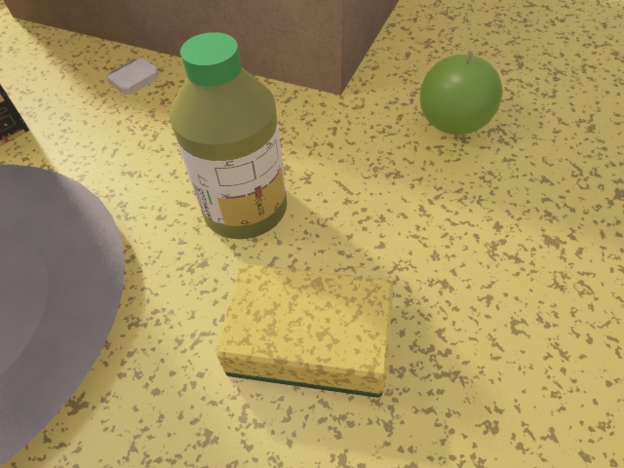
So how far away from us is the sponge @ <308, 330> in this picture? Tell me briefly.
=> 26.5 cm, roughly.
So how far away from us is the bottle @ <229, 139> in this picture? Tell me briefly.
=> 27.2 cm, roughly.
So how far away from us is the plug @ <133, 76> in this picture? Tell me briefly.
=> 44.4 cm, roughly.
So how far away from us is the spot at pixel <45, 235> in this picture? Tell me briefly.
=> 34.2 cm, roughly.
